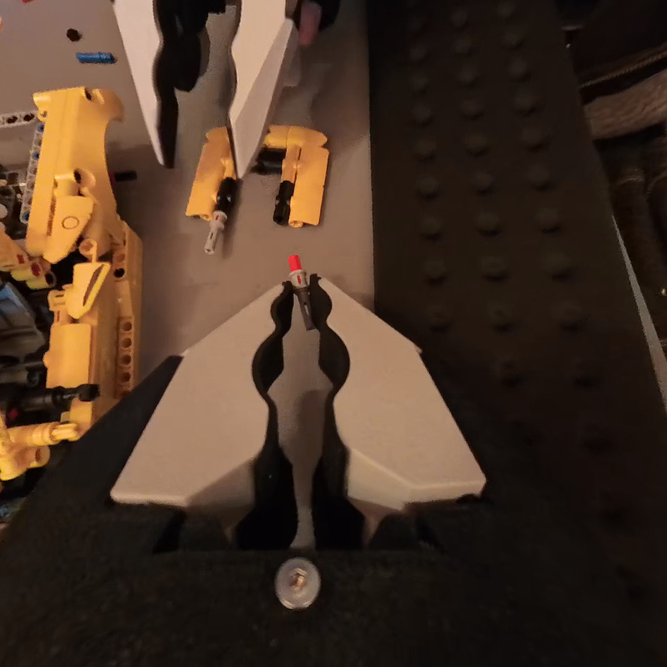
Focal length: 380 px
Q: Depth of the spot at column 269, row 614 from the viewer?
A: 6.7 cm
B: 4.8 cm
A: B
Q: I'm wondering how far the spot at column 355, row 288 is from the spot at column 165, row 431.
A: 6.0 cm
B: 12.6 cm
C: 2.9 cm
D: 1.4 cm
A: B
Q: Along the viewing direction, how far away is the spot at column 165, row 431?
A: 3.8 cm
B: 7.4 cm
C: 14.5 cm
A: B
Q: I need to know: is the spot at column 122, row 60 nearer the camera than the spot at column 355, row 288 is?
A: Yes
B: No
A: B
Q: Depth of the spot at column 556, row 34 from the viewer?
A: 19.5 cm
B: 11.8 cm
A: A
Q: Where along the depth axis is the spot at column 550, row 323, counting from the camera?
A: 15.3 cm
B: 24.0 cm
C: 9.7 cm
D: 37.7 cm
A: A
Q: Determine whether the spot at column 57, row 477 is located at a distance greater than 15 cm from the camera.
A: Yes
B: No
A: B
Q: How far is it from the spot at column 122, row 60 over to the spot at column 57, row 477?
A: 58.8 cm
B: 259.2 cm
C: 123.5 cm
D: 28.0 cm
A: D
